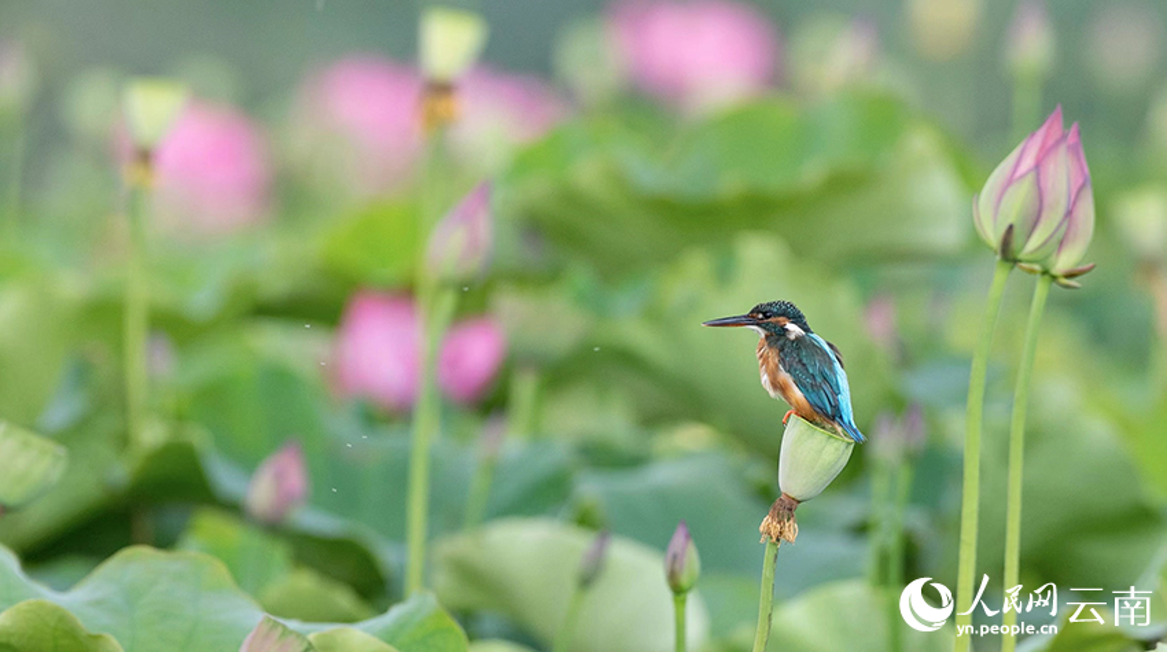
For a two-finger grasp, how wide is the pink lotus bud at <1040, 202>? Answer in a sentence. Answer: The width of the pink lotus bud at <1040, 202> is 0.09 m.
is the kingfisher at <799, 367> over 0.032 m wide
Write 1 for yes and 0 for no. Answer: 1
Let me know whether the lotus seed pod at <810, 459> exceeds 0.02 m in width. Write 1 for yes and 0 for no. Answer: 1
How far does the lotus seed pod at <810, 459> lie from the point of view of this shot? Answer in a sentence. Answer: Seen from the camera, the lotus seed pod at <810, 459> lies at a depth of 1.50 m.
